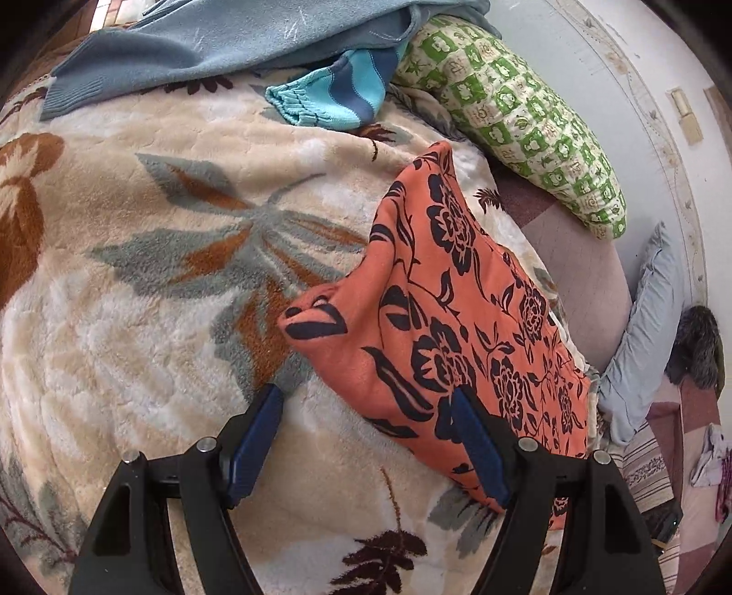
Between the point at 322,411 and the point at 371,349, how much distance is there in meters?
0.046

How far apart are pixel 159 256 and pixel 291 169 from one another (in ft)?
0.332

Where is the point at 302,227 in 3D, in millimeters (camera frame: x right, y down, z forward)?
(-38, -52, 161)

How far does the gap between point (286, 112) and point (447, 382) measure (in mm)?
231

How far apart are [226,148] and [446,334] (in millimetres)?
183

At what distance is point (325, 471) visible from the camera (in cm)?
11.9

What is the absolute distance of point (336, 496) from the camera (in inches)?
4.57

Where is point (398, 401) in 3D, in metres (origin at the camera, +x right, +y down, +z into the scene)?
(0.014, 0.037, 0.115)

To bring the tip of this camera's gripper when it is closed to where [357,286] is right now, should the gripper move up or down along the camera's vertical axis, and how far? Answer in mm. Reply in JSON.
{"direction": "up", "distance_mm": 45}

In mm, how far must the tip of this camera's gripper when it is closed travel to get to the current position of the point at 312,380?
26

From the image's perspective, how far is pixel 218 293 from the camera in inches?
4.66

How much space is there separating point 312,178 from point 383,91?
176mm

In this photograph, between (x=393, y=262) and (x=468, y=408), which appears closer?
(x=468, y=408)

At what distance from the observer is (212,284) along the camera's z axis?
0.386ft

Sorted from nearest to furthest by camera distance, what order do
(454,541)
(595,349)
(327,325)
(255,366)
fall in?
(327,325) < (255,366) < (454,541) < (595,349)

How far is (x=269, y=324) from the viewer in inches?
5.12

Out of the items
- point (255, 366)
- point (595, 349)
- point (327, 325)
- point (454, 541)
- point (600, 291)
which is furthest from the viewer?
point (595, 349)

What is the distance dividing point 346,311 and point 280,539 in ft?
0.347

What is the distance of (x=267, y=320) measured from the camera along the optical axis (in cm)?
13.0

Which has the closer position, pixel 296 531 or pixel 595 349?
pixel 296 531

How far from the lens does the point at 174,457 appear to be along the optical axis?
0.211 feet

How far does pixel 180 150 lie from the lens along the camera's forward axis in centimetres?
11.9

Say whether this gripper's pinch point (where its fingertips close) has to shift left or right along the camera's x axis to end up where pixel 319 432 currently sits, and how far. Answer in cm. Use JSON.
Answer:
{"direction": "left", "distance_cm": 2.2}

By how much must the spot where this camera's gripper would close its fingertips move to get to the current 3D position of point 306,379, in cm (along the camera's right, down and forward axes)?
(-2.8, -0.3, 0.1)

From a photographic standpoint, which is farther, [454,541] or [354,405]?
[454,541]

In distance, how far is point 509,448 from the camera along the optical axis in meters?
0.071

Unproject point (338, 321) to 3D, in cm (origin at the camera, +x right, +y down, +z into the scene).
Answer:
(-0.9, 0.3, 9.7)
